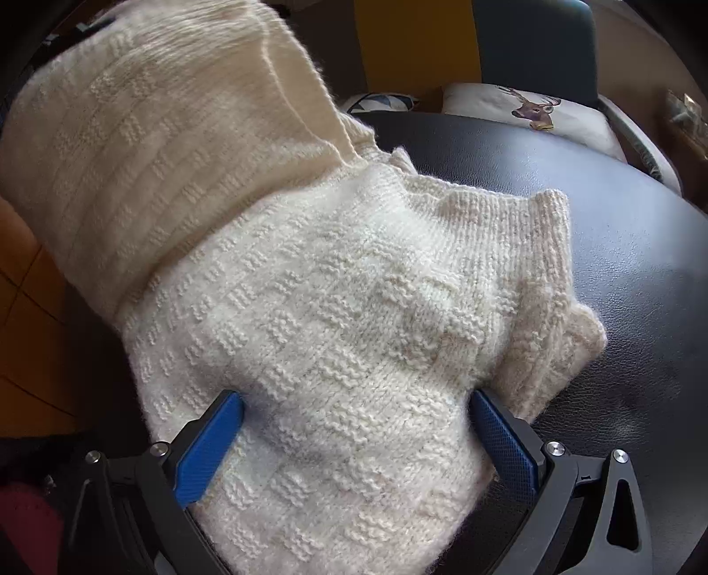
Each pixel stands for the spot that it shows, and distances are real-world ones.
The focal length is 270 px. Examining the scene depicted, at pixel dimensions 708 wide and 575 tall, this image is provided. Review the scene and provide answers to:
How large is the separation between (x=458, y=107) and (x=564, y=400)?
0.707m

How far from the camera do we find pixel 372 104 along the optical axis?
2.150 ft

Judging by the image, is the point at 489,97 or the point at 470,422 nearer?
the point at 470,422

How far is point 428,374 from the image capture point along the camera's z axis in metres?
0.108

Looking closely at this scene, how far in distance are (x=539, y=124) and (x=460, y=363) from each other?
2.157 ft

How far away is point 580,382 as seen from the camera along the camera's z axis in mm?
127

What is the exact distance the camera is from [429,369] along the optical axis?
108 mm

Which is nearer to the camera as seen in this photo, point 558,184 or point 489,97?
point 558,184

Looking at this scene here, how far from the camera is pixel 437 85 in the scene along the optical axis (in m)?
0.582

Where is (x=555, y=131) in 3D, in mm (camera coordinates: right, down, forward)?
(460, -400, 388)

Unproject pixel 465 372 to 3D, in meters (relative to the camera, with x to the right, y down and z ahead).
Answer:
(0.048, 0.027, 0.107)

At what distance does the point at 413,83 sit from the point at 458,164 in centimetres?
62.3

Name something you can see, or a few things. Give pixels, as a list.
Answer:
- cream knitted sweater (336, 310)
- black leather-textured bench (620, 266)

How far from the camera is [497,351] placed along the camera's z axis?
0.351 feet

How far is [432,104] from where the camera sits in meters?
0.639

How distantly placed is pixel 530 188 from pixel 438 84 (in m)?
0.648

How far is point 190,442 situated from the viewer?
73 millimetres
